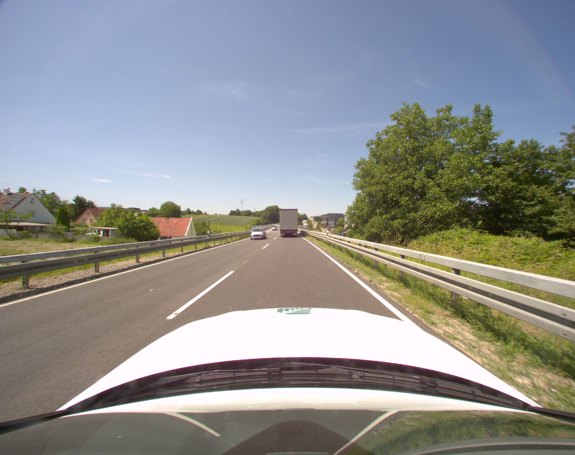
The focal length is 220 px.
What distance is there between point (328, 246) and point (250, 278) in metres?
11.3

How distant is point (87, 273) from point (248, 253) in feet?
22.2

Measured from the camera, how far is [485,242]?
9.66 metres

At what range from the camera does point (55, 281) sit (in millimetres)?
6511

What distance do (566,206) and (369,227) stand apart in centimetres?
1058

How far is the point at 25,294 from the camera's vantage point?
5158mm

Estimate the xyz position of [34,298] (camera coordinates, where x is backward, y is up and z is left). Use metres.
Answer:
(-4.96, -1.64, 5.92)

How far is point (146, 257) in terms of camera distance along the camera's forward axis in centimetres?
1220

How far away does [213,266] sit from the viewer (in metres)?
8.57

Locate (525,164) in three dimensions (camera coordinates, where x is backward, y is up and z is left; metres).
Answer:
(-13.88, 3.93, -15.11)

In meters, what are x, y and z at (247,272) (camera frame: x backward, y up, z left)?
(-7.31, -1.54, 1.50)

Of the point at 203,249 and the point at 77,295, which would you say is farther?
the point at 203,249

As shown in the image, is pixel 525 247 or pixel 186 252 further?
pixel 186 252

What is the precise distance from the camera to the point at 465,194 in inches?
580

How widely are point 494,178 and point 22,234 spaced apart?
51249 mm

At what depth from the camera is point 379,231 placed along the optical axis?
1733cm

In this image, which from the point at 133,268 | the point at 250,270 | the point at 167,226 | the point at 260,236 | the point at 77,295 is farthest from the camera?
the point at 167,226

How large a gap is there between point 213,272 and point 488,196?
55.4 ft

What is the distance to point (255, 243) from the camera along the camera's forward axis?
20815 mm

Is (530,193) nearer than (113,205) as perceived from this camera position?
Yes

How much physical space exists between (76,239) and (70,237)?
30.2 inches

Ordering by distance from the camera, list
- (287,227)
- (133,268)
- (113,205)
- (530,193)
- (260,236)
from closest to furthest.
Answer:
(133,268) → (530,193) → (260,236) → (287,227) → (113,205)

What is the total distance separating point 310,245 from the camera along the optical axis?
17993 millimetres
